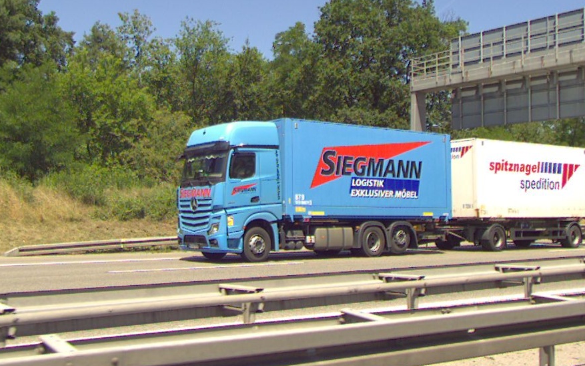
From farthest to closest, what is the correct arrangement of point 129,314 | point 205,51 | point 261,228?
1. point 205,51
2. point 261,228
3. point 129,314

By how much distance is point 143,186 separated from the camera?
2794 centimetres

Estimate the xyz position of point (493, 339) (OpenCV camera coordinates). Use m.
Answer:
(1.28, 0.98, 4.58)

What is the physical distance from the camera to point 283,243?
765 inches

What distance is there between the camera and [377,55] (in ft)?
152

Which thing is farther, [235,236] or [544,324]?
[235,236]

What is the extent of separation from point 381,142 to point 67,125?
1758cm

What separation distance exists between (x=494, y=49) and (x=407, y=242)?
1511 centimetres

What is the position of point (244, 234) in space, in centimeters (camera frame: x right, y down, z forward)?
(-147, 147, 1948)

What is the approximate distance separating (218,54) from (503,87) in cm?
2279

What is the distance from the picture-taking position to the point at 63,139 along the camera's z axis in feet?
107

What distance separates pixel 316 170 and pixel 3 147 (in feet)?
59.7

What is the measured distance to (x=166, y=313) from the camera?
5.12 meters

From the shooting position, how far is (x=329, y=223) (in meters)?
20.8

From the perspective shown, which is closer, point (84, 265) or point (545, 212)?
point (84, 265)

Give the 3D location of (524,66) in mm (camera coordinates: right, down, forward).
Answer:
(10177, -5029, 31770)

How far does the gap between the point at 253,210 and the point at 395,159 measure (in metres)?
5.90

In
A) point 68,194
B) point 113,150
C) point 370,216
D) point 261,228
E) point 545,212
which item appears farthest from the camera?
point 113,150

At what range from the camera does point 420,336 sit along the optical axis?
4215 millimetres

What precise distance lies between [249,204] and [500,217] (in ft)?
39.4

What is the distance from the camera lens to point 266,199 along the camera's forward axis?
1905cm

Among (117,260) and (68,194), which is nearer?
(117,260)

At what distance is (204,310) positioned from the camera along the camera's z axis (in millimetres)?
5378
